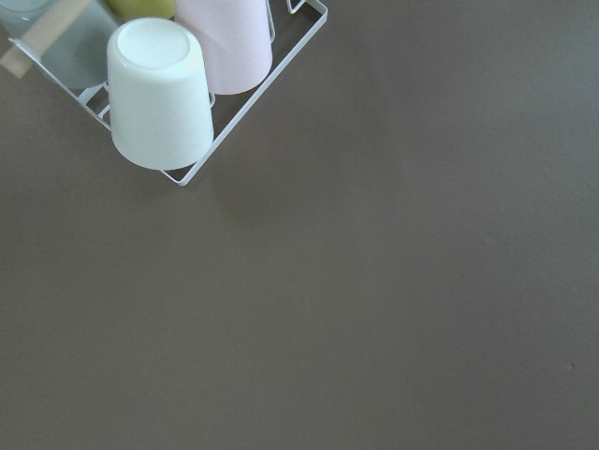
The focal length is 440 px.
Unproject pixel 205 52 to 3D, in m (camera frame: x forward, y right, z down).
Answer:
(0.324, -0.070, -0.130)

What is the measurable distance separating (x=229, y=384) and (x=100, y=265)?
16.6cm

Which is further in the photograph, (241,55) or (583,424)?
(583,424)

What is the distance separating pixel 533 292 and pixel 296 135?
0.275 meters

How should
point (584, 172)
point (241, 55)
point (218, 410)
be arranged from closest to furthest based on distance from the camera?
point (241, 55) → point (218, 410) → point (584, 172)

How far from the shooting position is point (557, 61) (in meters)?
0.454

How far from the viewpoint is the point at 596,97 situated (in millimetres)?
448

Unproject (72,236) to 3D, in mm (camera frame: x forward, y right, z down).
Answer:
(418, -219, 9)

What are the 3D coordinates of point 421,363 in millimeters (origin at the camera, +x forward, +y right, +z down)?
(406, 113, 126)

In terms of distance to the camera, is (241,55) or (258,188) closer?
(241,55)

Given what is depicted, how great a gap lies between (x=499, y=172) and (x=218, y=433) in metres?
0.365

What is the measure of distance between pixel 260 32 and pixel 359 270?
226 millimetres

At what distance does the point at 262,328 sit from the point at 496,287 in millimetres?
227

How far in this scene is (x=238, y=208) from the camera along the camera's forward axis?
42.3cm

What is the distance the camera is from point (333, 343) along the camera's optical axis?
1.336 feet

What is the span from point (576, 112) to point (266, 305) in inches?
14.57

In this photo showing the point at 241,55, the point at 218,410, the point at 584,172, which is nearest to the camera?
the point at 241,55

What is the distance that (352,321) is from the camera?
410mm

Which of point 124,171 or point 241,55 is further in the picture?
point 124,171

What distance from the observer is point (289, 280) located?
1.359 feet

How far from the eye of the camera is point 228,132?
0.432 m

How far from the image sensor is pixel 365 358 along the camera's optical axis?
1.331 ft

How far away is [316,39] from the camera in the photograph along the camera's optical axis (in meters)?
0.452
